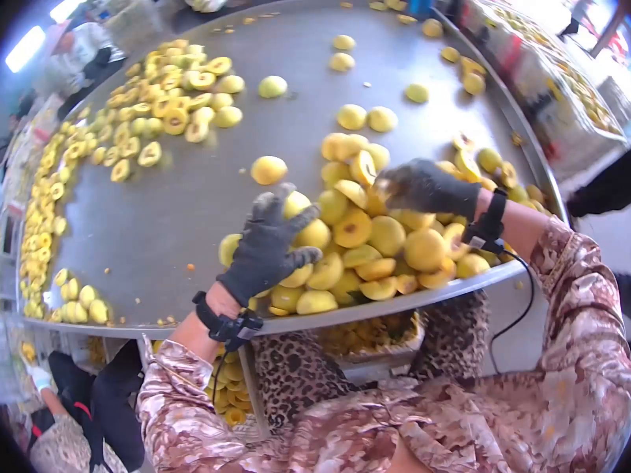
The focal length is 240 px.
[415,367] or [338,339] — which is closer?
[415,367]

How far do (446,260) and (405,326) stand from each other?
37.3 cm

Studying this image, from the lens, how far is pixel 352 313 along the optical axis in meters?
0.352

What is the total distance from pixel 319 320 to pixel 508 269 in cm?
37.6

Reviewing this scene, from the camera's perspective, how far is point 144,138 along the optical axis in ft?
1.661

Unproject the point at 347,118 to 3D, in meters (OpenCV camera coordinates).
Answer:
(0.067, -0.255, 0.480)

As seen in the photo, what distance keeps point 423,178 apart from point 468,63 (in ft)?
2.004

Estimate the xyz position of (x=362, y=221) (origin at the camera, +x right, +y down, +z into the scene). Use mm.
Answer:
(75, -25, 386)

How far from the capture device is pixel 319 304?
35.6cm

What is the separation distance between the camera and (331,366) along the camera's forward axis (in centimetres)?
46.0

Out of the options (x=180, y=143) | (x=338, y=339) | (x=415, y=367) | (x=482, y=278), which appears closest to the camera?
(x=482, y=278)

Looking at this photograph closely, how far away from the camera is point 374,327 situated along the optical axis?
2.077ft

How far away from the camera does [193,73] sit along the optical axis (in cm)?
53.1

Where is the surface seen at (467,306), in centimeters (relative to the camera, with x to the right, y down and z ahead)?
(32.0, 14.9, 42.5)

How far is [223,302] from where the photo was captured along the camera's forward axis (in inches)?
10.97

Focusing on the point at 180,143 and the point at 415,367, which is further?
the point at 180,143

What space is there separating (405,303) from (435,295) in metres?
0.053

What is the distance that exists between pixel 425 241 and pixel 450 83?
0.535 meters

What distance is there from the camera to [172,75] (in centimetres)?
54.4

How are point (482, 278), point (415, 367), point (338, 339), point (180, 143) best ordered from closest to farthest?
point (482, 278)
point (415, 367)
point (180, 143)
point (338, 339)

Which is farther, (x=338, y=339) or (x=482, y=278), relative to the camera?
(x=338, y=339)

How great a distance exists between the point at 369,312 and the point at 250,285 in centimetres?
18.1

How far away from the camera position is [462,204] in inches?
10.57
